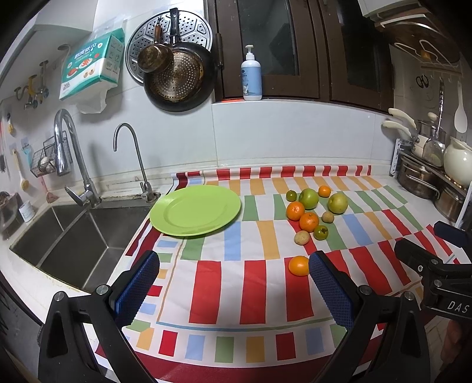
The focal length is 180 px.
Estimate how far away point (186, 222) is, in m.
0.395
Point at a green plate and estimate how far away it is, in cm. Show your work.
Position in the image: (195, 210)
Endpoints: (150, 222), (239, 198)
Apparent size = sqrt((239 - 150)^2 + (222 - 198)^2) = 92 px
Real size: about 21.9 cm
Distance = focal length * real size / apparent size = 180 * 21.9 / 92 = 42.8 cm
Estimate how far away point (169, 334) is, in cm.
18.2
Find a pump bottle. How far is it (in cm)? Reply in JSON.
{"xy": [251, 75], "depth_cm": 44.3}
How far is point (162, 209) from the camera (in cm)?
43.3
